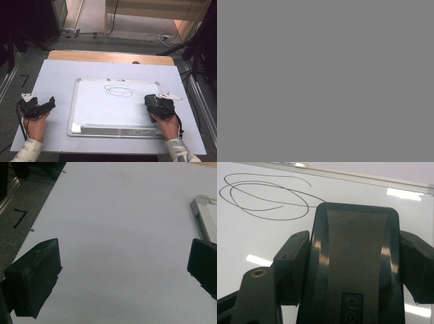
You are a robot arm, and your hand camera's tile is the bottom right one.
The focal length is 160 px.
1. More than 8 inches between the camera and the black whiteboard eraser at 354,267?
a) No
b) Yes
a
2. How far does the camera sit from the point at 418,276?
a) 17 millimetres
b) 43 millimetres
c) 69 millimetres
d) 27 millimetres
c
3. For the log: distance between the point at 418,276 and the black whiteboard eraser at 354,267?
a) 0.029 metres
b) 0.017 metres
a
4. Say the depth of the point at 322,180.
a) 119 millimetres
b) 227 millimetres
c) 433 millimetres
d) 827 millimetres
b
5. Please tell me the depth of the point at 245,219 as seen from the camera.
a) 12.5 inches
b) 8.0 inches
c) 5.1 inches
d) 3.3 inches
b
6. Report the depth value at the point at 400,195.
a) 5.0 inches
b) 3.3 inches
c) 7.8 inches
c
